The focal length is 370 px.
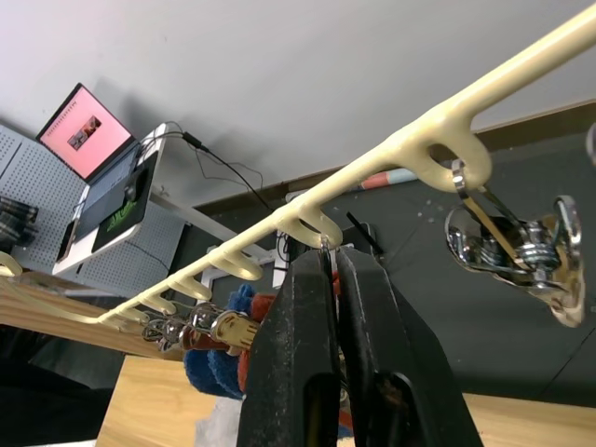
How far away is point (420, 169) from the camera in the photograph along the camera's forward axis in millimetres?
84

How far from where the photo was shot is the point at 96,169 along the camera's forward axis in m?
1.277

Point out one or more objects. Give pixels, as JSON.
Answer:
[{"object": "loose metal clip", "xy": [521, 252]}]

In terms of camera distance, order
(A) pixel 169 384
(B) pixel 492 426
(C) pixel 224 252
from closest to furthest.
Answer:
(C) pixel 224 252 → (B) pixel 492 426 → (A) pixel 169 384

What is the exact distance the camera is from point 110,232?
102.3cm

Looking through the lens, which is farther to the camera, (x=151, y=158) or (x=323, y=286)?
(x=151, y=158)

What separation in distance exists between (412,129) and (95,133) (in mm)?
1332

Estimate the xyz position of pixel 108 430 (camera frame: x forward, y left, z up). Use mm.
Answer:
(553, 295, -326)

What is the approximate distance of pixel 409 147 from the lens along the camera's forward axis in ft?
0.261

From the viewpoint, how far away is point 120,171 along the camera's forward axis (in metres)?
1.163

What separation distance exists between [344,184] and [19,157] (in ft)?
5.752

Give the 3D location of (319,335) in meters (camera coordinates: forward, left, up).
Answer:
(0.063, -0.004, -0.020)

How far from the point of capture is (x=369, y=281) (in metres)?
0.077

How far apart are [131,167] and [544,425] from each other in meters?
1.145

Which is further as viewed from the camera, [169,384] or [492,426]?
[169,384]

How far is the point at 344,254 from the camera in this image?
8.9cm

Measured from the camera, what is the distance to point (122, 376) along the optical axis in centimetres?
59.7

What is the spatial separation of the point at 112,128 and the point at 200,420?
3.345ft
